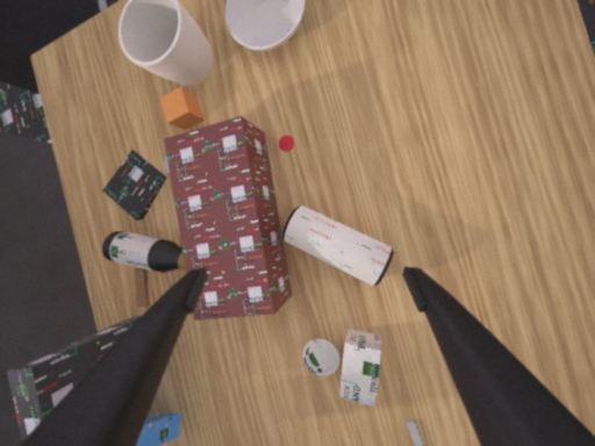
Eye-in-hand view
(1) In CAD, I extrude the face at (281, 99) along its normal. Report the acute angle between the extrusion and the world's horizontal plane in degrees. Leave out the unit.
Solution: 90
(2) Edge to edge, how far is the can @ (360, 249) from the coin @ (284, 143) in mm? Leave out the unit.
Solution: 85
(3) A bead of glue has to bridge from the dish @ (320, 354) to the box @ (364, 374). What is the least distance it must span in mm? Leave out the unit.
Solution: 6
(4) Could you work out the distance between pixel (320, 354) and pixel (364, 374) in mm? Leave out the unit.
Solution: 77
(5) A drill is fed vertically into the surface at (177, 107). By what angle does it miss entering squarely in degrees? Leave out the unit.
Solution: 0
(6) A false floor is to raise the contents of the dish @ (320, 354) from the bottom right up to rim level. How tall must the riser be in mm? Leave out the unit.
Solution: 6
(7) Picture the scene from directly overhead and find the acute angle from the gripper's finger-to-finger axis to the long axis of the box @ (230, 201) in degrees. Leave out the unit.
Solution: 81
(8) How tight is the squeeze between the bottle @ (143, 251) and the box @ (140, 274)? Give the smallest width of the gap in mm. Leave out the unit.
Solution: 14
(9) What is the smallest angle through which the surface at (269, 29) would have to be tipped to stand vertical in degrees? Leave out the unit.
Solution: 90
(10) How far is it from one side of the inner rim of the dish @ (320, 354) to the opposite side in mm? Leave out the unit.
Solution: 44
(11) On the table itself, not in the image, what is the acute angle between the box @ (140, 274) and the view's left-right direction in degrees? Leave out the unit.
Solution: 85
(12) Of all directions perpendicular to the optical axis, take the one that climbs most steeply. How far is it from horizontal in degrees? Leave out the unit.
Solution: 16
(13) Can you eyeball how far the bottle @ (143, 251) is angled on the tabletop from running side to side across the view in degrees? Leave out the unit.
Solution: 8
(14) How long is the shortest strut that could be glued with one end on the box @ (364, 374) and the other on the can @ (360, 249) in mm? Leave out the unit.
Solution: 72
